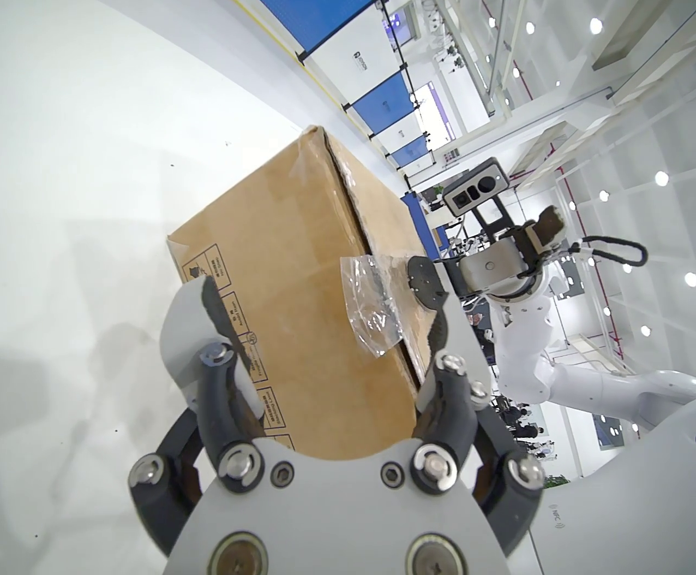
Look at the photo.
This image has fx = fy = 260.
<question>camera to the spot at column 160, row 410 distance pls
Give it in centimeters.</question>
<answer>Around 16.9 cm.</answer>
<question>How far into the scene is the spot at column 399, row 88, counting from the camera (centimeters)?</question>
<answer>The spot at column 399, row 88 sits about 434.0 cm away.</answer>
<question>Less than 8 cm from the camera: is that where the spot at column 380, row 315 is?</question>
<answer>Nope</answer>
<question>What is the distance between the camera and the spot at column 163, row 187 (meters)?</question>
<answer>About 0.232 m.</answer>
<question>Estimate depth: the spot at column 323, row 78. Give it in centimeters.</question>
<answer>Depth: 365.3 cm.</answer>
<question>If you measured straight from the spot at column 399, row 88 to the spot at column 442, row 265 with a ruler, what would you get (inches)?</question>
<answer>Close to 207.8 in.</answer>
